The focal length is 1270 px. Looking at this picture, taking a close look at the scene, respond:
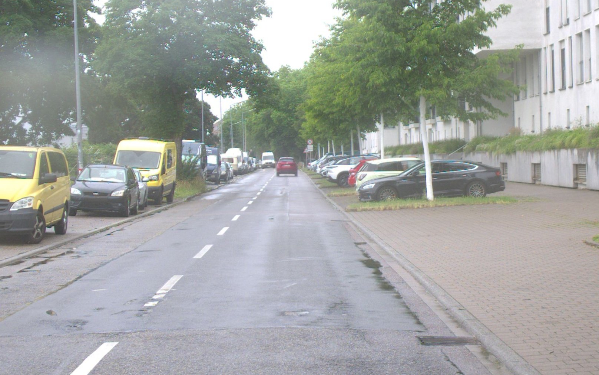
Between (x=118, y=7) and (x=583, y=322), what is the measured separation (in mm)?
55178

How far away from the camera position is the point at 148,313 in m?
11.8

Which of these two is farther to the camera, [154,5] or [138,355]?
[154,5]

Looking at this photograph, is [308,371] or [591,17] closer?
[308,371]

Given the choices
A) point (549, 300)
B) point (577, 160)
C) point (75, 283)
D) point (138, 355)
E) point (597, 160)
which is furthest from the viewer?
point (577, 160)

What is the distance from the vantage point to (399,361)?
30.1ft

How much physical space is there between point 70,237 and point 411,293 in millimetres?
12535

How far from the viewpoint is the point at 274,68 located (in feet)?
211

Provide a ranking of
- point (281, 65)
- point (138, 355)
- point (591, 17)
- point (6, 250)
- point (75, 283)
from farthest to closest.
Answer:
point (281, 65)
point (591, 17)
point (6, 250)
point (75, 283)
point (138, 355)

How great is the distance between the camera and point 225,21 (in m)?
65.6

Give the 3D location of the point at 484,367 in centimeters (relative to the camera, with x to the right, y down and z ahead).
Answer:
(129, 125, 887)

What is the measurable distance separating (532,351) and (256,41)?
56169mm

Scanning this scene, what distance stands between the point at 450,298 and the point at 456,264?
3628mm

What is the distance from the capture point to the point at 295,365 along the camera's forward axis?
8929 mm

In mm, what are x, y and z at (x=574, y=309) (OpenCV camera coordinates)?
(2520, 1113, 11636)

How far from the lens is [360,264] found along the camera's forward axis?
17.7 m

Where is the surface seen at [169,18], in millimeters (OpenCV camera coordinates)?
(-6301, -8164, 61594)

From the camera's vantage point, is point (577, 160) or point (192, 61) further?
point (192, 61)

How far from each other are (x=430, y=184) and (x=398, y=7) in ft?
20.1

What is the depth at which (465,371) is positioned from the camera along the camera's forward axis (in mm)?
8841

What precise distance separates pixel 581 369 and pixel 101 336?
388cm

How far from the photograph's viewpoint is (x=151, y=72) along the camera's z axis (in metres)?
61.1

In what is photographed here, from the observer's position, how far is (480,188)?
131 feet
